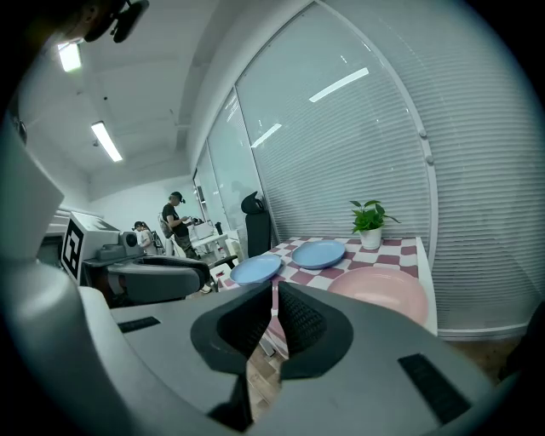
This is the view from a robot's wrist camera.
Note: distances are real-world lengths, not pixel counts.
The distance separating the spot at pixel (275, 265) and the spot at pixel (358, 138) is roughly 74 centimeters.
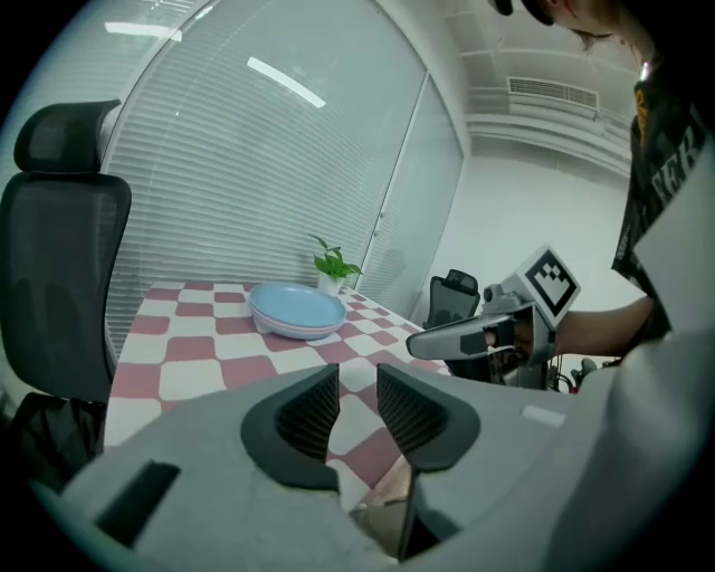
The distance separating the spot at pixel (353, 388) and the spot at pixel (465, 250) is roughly 185 centimeters.
